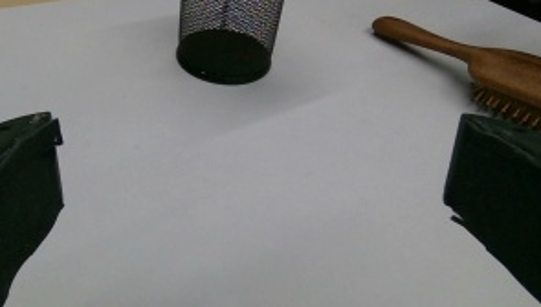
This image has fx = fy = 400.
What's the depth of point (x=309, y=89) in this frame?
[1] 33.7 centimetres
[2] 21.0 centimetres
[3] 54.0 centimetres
1
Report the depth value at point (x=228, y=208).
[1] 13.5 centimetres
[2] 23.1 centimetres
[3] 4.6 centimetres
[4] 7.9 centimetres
2
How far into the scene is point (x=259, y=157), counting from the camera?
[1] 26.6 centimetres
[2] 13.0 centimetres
1
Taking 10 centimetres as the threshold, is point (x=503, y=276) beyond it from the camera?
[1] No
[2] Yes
2
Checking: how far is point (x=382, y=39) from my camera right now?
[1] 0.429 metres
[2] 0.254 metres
1
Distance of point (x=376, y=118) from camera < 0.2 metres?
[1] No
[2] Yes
1
